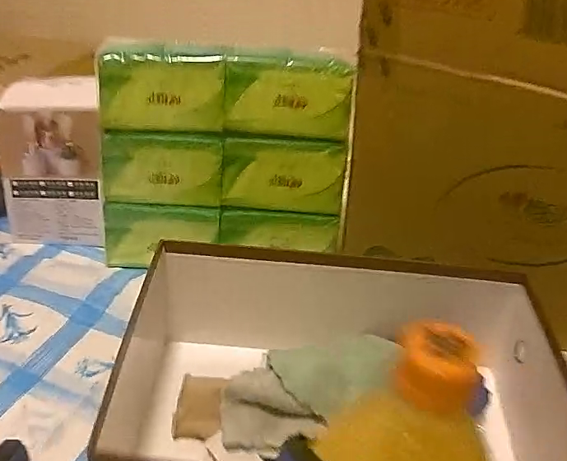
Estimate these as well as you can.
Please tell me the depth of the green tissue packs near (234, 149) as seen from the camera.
65.3 cm

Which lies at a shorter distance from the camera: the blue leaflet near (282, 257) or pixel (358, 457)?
can't see any blue leaflet

